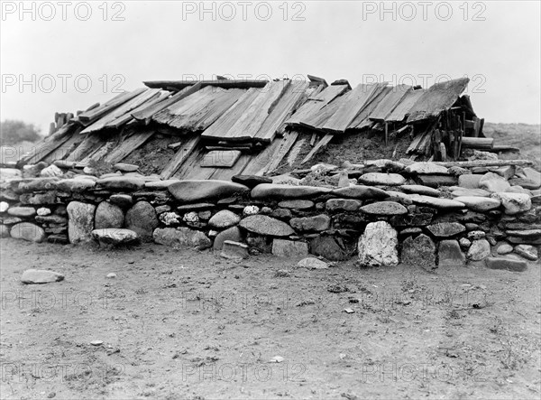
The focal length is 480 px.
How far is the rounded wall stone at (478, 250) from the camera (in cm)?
606.2
